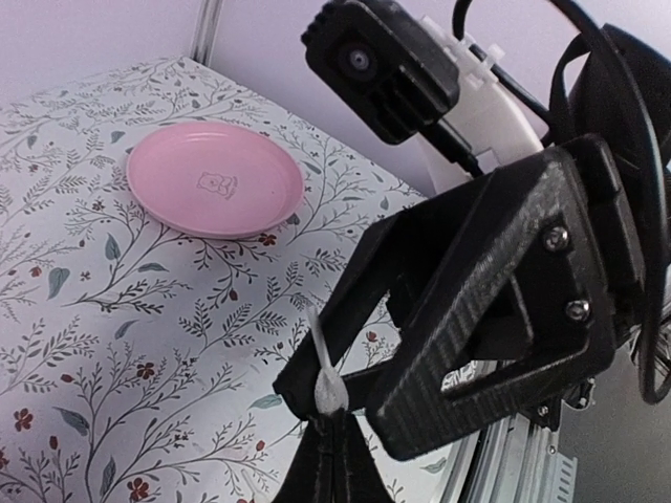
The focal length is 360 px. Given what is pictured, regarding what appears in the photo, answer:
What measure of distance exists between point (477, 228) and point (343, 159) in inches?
18.14

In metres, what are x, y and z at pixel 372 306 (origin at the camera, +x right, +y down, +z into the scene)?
(0.013, 0.019, 0.115)

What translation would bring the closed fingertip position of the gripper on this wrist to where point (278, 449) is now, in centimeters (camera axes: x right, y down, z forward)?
(-3.9, 9.3, 13.2)

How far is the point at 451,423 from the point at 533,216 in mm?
49

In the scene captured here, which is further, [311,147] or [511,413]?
[311,147]

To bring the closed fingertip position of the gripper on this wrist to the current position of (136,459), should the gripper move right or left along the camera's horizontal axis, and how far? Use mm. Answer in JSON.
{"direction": "left", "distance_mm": 129}

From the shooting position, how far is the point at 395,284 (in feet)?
0.420

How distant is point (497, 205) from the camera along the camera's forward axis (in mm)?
80

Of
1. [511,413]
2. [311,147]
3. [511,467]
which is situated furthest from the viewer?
[311,147]

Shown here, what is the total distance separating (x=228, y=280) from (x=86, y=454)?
190mm

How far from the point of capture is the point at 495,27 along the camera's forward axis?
393 mm

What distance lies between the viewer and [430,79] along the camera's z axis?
0.326 ft

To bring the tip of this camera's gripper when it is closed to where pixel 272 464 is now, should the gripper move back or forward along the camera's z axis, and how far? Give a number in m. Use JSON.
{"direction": "forward", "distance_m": 0.123}

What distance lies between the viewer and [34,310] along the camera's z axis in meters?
0.214

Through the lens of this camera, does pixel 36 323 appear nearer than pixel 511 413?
No

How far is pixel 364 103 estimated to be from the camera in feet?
0.389

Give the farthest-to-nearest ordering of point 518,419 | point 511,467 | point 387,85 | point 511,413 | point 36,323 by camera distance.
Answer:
point 518,419 > point 511,467 > point 36,323 > point 387,85 > point 511,413

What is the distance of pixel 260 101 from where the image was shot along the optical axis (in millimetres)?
566

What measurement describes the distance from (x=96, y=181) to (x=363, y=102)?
0.337 m

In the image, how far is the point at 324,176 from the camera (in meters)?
0.473

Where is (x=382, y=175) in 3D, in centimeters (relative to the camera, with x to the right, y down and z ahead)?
(7.5, -10.8, 53.1)

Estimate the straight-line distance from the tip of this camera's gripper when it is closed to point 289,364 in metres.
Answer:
0.023

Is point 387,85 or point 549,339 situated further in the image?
point 387,85

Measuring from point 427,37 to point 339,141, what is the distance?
467 mm

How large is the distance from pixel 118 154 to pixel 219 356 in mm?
277

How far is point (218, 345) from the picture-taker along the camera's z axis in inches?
10.45

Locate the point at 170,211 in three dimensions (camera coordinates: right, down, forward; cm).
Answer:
(-16.1, -3.5, 32.9)
